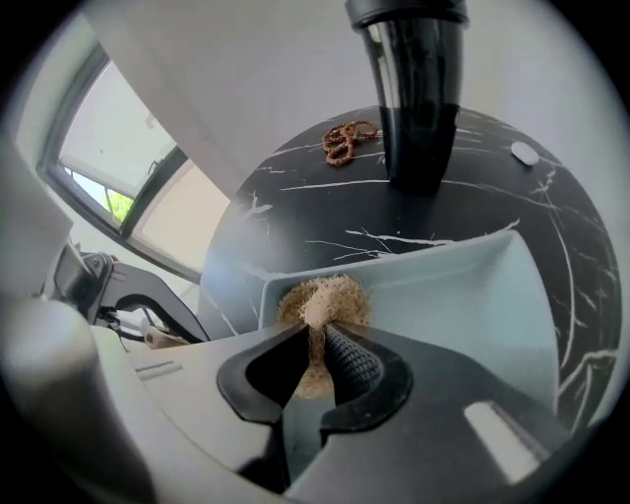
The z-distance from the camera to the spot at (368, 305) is 11 centimeters.
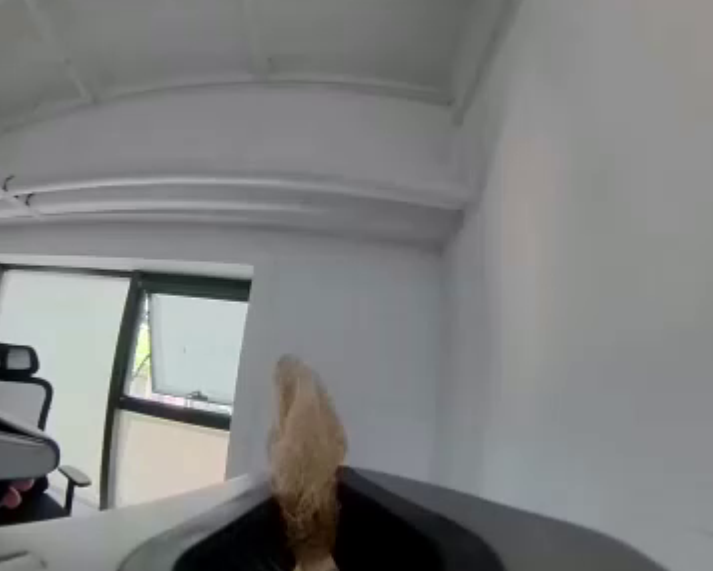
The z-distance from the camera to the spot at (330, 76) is 184 centimeters.
